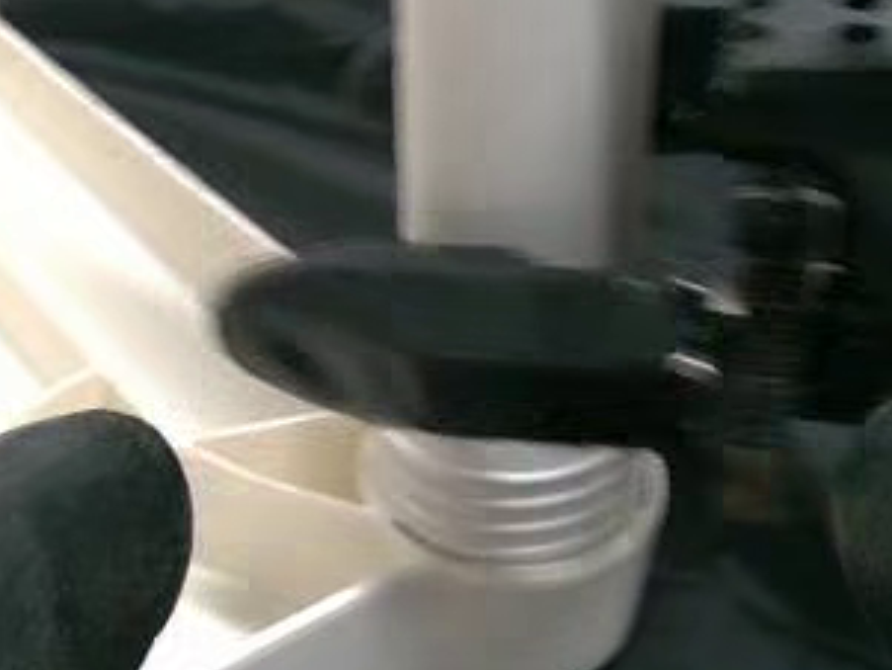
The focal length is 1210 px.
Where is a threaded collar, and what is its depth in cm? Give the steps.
Location: (511, 496)
Edge pixels: (366, 490), (632, 513)
Size in the image = √((632 − 366)² + (513 − 490)²) = 267 px
True size ≈ 4.2 cm
Depth = focal length × true size / size in the image = 1210 × 4.2 / 267 = 19.0 cm
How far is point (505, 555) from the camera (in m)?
0.183
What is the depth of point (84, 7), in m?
0.411
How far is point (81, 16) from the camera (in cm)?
41.1
